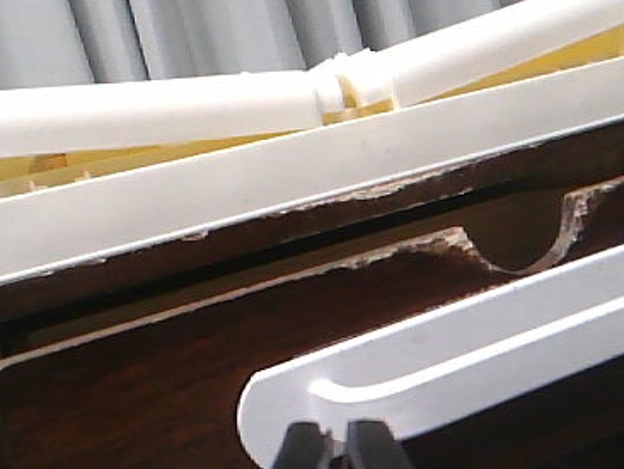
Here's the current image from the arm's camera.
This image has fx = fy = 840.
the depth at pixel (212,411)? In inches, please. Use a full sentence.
Pixel (212,411) appears at a camera distance of 8.9 in.
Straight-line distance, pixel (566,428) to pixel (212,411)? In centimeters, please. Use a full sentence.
The 3D distance between pixel (566,428) and pixel (212,411) comes to 11.5 cm.
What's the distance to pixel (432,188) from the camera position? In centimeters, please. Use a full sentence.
The distance between the lens and pixel (432,188) is 34.0 cm.
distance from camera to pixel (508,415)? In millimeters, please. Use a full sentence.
Along the camera's viewing axis, pixel (508,415) is 256 mm out.
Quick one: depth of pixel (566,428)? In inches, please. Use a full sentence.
The camera is separated from pixel (566,428) by 10.4 in.
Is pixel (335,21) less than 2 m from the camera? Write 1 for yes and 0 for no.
1
